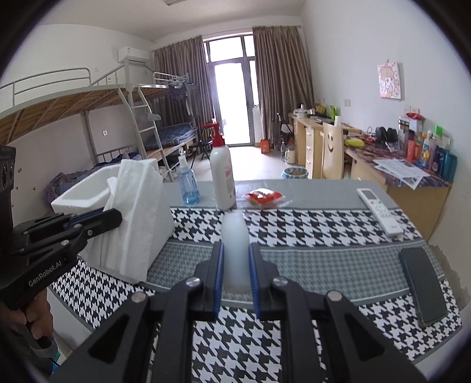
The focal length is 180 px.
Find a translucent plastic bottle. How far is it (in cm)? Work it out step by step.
Position in the image: (188, 186)
Endpoints: (182, 154), (193, 204)
Size in the image = √((193 − 182)² + (204 − 154)²) = 51 px
Actual size ≈ 13.3 cm
Distance from the camera = focal length × actual size / size in the image = 180 × 13.3 / 51 = 46.9 cm
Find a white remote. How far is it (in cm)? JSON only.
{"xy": [388, 222], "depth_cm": 27.9}
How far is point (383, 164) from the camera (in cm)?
59.7
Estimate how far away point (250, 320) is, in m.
0.20
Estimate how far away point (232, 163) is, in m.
3.04
